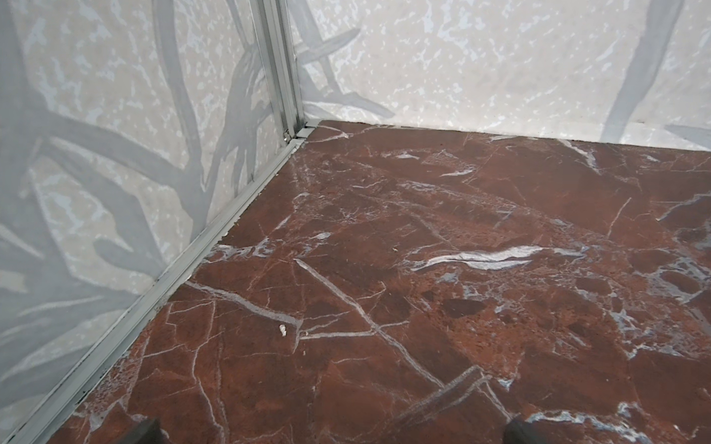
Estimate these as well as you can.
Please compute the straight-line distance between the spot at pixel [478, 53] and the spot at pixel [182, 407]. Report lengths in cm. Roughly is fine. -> About 42 cm.
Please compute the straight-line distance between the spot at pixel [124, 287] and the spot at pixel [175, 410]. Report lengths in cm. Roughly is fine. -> About 17 cm.
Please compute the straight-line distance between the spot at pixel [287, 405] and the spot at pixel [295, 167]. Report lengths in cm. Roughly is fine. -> About 25 cm.
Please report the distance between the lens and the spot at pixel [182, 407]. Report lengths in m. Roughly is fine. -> The camera is 0.19 m from the spot at pixel [182, 407].
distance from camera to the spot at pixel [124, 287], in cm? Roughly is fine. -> The camera is 30 cm from the spot at pixel [124, 287].
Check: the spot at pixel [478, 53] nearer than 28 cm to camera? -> No.
